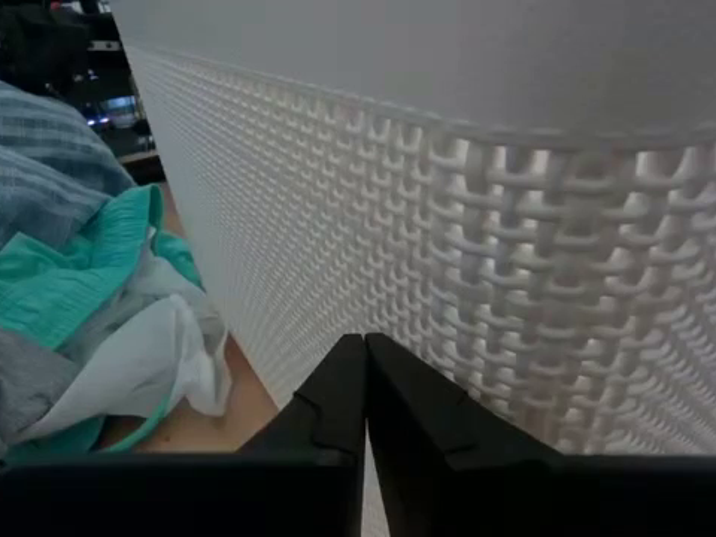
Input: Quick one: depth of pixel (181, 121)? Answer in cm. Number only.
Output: 19.8
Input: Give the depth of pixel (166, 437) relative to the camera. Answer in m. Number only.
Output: 0.269
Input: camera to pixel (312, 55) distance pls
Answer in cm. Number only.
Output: 9.6
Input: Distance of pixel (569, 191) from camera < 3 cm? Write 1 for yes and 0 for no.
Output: 0
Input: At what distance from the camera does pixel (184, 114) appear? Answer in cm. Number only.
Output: 19.0
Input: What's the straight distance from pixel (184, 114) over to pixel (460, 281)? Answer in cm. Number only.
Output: 15.2
